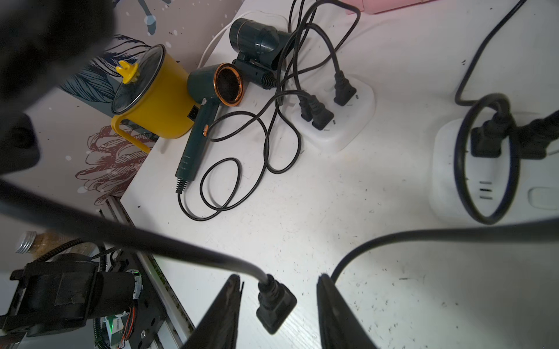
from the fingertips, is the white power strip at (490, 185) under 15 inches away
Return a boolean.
True
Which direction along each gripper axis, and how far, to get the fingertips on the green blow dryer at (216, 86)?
Left by 4.8 inches, up by 2.3 inches and forward by 13.4 inches
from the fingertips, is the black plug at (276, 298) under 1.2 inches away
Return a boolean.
True
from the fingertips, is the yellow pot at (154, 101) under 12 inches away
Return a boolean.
False
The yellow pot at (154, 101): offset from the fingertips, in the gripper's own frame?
Left by 9.8 inches, up by 1.3 inches and forward by 13.6 inches
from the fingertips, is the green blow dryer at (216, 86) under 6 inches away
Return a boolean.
False
